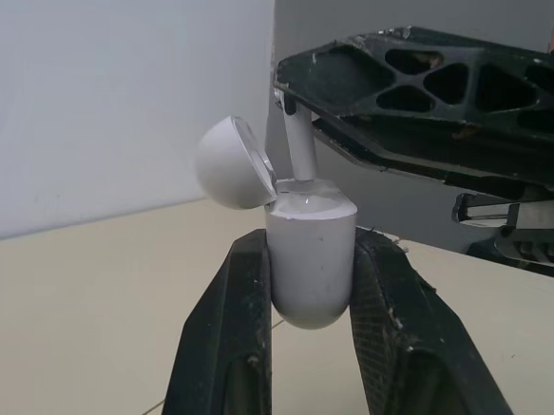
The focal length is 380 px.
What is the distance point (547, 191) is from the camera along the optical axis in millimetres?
88

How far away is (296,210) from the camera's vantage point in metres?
0.08

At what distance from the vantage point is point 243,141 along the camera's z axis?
76 mm

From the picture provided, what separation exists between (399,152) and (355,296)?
32 millimetres

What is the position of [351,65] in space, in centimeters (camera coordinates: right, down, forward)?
(1.4, -2.7, 7.0)

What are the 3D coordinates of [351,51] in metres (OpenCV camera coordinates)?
(0.014, -0.030, 0.071)

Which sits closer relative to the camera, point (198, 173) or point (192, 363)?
point (192, 363)

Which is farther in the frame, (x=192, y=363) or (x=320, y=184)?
(x=320, y=184)

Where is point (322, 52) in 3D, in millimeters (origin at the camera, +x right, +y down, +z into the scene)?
(8, -28, 68)

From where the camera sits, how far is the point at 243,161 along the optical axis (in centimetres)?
7.6

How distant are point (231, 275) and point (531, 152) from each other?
0.06m

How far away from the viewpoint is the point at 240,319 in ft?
0.20

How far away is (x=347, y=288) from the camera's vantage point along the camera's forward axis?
8.2 cm

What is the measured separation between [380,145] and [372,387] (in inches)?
1.85

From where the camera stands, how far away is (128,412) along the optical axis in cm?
23.8

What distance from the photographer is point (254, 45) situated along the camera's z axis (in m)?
0.78

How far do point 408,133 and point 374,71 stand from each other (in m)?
0.01

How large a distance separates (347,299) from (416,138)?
0.04m

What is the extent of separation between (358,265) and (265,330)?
1.12 inches

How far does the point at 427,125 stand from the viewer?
67 mm
